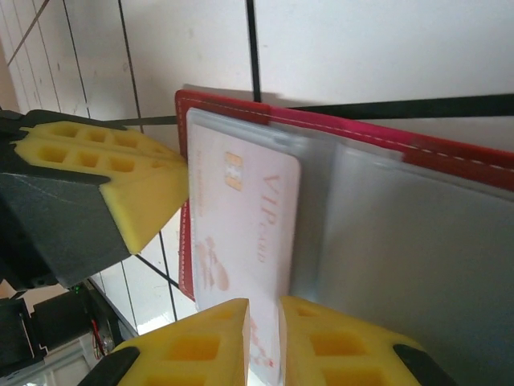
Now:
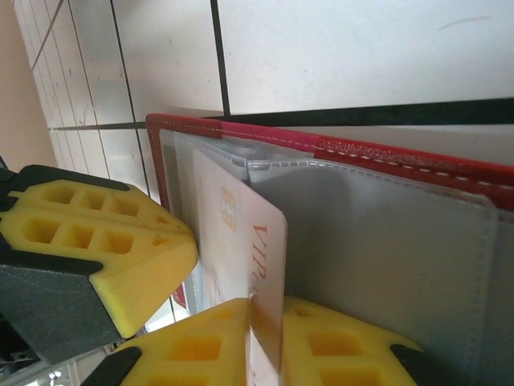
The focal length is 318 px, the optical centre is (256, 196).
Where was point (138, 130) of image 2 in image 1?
[144, 127]
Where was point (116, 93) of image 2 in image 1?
[118, 88]
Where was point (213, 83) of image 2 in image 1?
[242, 76]
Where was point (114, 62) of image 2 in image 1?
[117, 56]
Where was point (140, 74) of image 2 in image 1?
[150, 68]
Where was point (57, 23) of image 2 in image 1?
[44, 15]
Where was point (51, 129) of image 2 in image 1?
hidden
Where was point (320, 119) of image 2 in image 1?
[372, 112]
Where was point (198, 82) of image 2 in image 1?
[224, 75]
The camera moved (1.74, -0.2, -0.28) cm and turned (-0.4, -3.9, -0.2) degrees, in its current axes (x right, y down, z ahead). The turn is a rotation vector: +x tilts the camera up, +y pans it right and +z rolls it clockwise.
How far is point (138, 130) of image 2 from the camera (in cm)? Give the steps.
Match in image 1: (144, 127)
Lens distortion: small
Without the rotation = (144, 127) rotated by (0.4, 3.9, 0.2) degrees = (168, 126)
Disparity in x = 168 − 138 = 30 px
Pixels from centre = 168 − 256 = -88 px
Depth = (focal length × move right − pixels from centre × move ahead) ÷ disparity = (318 × 1.74 − (-88) × (-0.28)) ÷ 30 = (553.32 − 24.64) ÷ 30 = 528.68 ÷ 30 = 17.6 cm
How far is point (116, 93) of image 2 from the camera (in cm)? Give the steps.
Match in image 1: (118, 88)
Lens distortion: small
Without the rotation = (118, 88) rotated by (0.4, 3.9, 0.2) degrees = (143, 88)
Disparity in x = 143 − 116 = 27 px
Pixels from centre = 143 − 256 = -113 px
Depth = (focal length × move right − pixels from centre × move ahead) ÷ disparity = (318 × 1.74 − (-113) × (-0.28)) ÷ 27 = (553.32 − 31.64) ÷ 27 = 521.68 ÷ 27 = 19.3 cm
